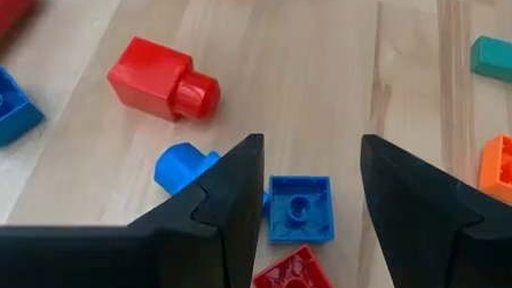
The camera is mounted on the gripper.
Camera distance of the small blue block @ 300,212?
19.1 cm

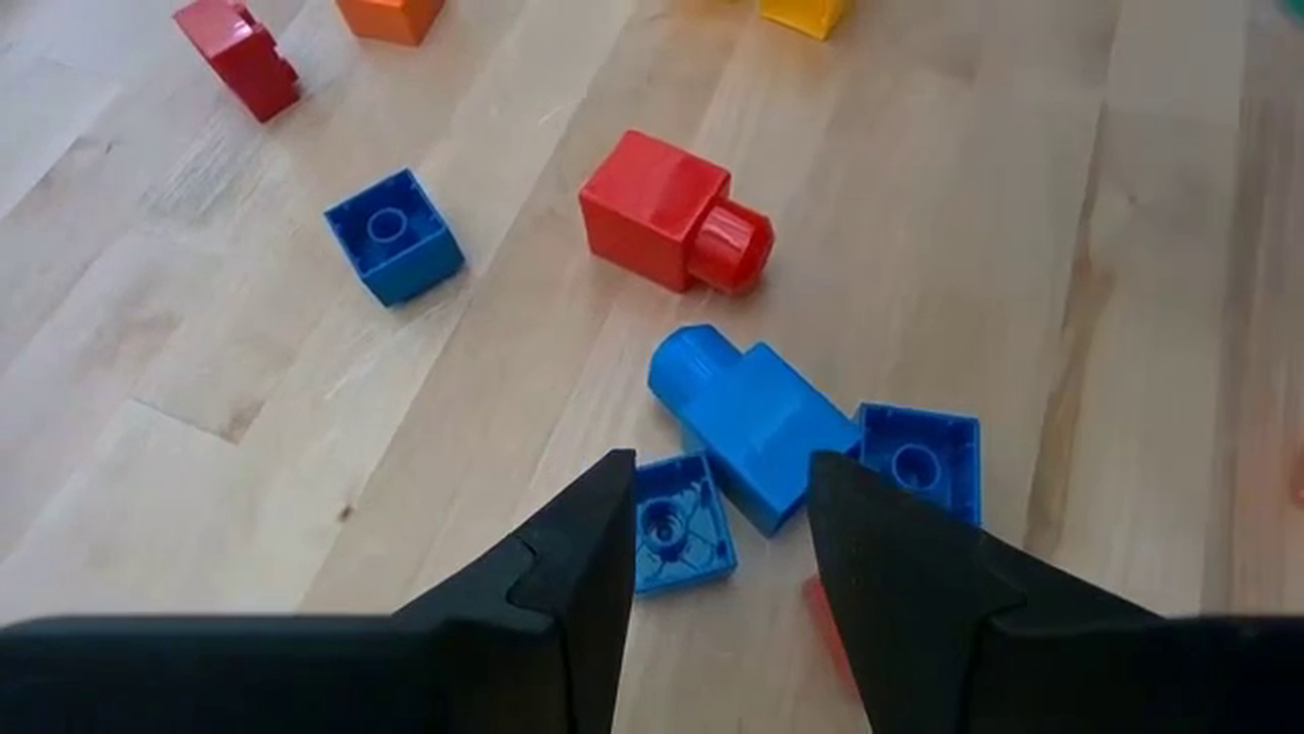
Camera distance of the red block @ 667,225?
19.8 cm

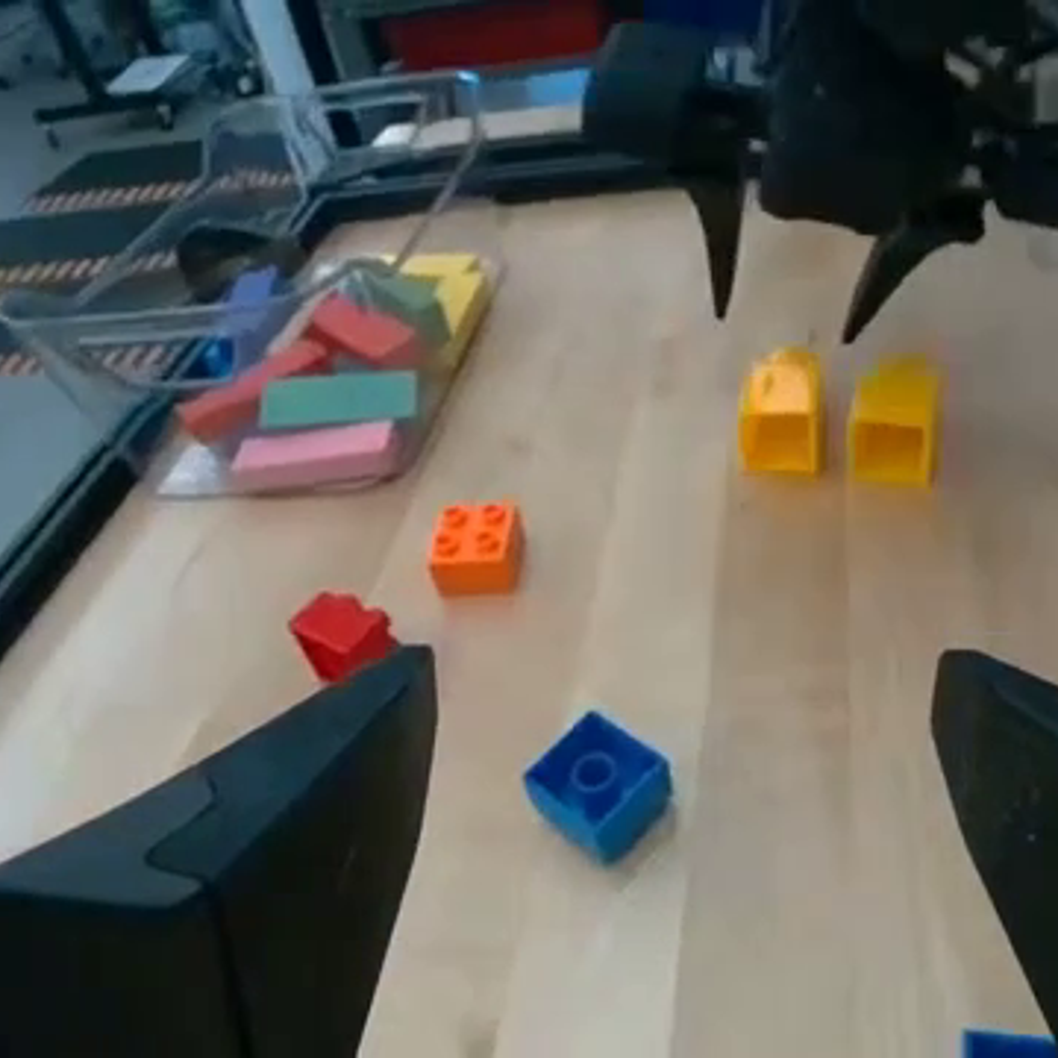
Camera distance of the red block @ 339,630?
33.2 cm

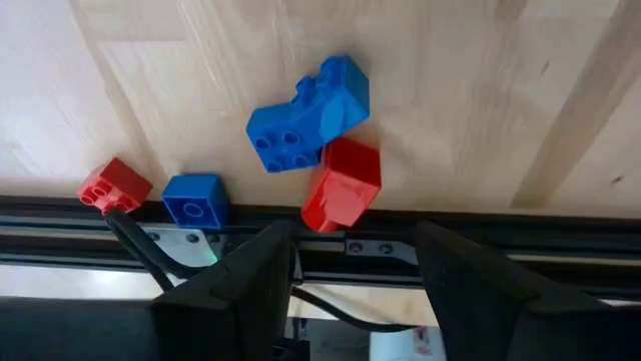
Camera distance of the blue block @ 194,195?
20.4 cm

